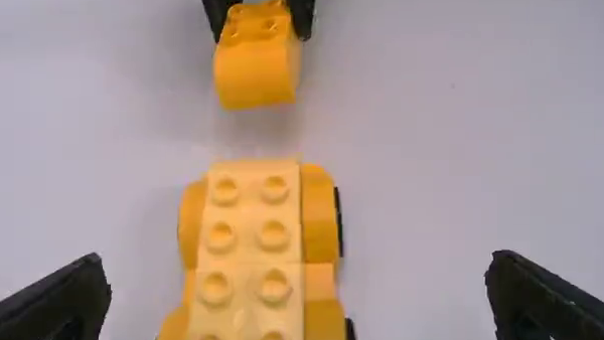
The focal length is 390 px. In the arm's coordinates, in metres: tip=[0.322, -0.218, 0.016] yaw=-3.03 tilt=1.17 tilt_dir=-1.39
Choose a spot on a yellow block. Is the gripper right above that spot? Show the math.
Yellow block: at (258, 57)
Where the gripper would land: (308, 297)
Gap right in the image: about -0.015 m
Gap up in the image: about 0.086 m
Image right, in the arm's axes = (cos(yaw), sin(yaw)) = (cos(-3.03), sin(-3.03)) = (-0.994, -0.111)
Image up, in the arm's axes = (-sin(yaw), cos(yaw)) = (0.111, -0.994)
Move = gap right * image right + gap up * image up = -0.015 * (-0.994, -0.111) + 0.086 * (0.111, -0.994) = (0.024, -0.084) m
New position = tip + move = (0.322, -0.218) + (0.024, -0.084) = (0.346, -0.302) m
Distance to move = sqrt(0.024^2 + (-0.084)^2) = 0.087 m
Lined up (within 0.02 m)? 0.087 >= 0.02, so no
